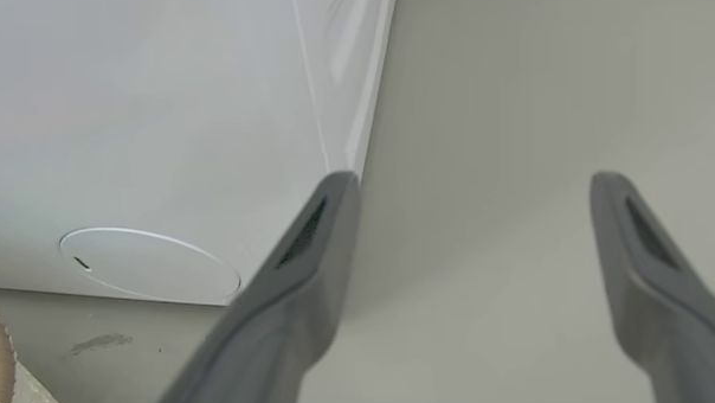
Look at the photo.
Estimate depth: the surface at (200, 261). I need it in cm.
41.2
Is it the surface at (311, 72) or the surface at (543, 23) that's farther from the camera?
surface at (543, 23)
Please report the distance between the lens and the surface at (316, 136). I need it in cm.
35.5
